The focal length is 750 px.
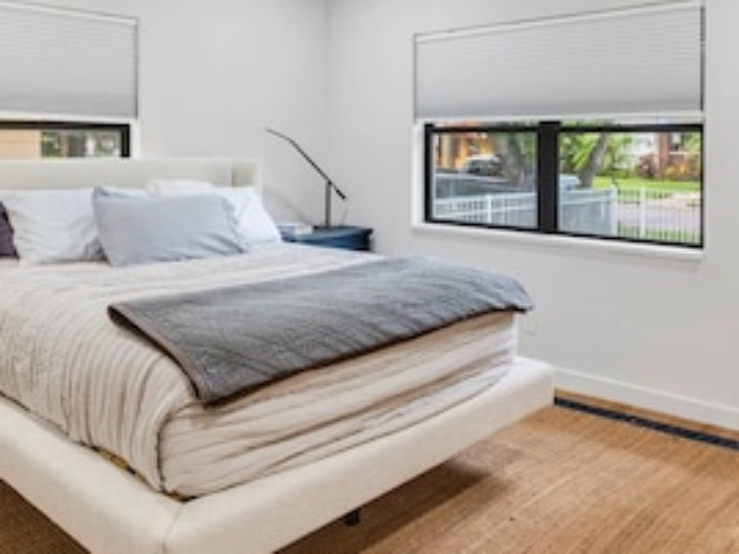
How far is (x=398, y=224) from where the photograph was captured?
187 inches

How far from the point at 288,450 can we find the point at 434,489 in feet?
3.12

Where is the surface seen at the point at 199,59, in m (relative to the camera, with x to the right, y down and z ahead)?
(-0.99, -1.30, 4.36)

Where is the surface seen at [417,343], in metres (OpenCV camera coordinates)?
(0.17, 0.20, 2.55)

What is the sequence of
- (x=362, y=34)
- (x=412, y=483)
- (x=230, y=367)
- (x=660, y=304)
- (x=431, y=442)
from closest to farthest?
(x=230, y=367), (x=431, y=442), (x=412, y=483), (x=660, y=304), (x=362, y=34)

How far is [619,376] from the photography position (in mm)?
3819

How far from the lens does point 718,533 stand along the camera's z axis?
2.59 metres

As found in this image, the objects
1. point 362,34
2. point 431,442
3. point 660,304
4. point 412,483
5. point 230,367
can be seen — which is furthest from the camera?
point 362,34

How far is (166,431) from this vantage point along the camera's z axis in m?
1.98

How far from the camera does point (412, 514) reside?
9.06ft

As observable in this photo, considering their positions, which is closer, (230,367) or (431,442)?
(230,367)

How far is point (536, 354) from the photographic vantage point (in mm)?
4173

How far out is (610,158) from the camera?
12.6 feet

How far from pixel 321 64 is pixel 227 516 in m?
3.69

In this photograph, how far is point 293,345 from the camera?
2144mm

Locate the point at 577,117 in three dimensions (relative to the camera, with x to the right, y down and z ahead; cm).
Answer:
(112, -86, 384)

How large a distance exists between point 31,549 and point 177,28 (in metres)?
2.80

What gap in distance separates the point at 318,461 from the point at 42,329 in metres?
1.00

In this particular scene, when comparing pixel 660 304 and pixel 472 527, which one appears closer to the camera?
pixel 472 527

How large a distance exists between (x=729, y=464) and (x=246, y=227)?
243cm

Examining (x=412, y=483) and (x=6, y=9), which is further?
(x=6, y=9)

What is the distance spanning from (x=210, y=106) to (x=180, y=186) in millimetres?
826

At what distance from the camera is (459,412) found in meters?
2.66
